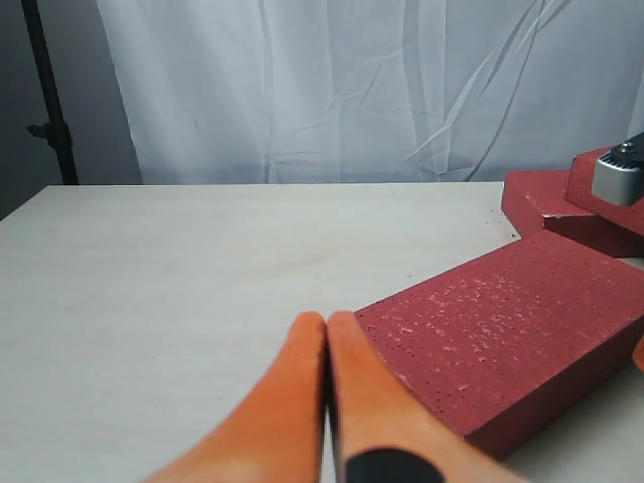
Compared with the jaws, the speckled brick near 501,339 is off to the right.
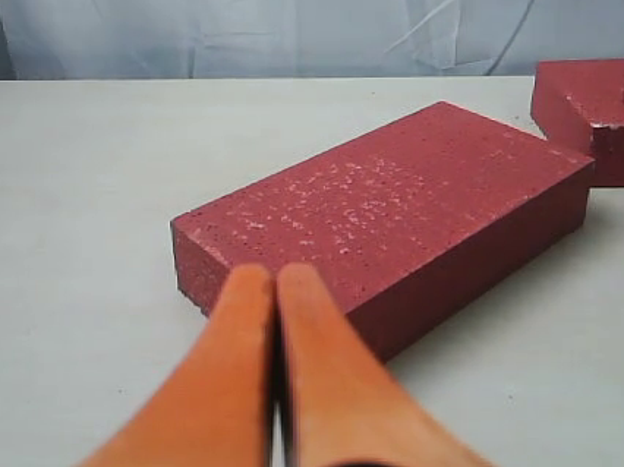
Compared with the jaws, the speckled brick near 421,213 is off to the right.
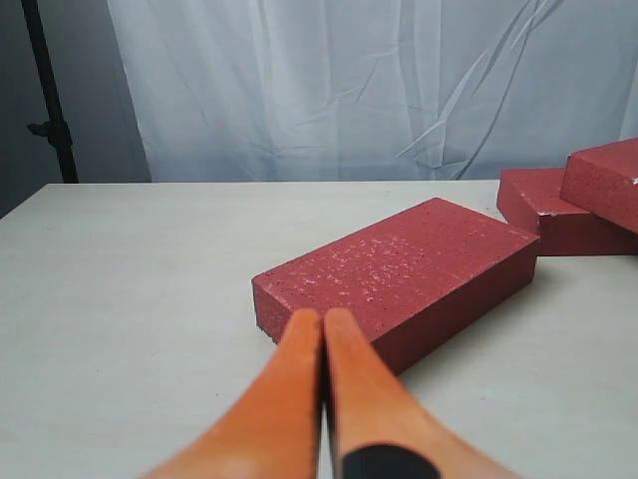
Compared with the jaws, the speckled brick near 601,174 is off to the right.
